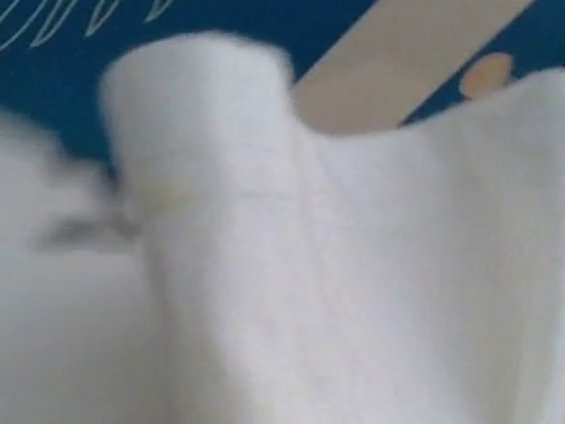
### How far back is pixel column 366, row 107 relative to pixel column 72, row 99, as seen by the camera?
approx. 12.4 cm

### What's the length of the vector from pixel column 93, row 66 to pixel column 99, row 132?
approx. 5.5 cm

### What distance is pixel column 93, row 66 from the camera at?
approx. 51.4 cm

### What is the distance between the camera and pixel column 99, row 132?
approx. 55.3 cm

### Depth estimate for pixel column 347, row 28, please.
approx. 58.0 cm

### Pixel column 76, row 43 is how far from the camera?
approx. 49.7 cm

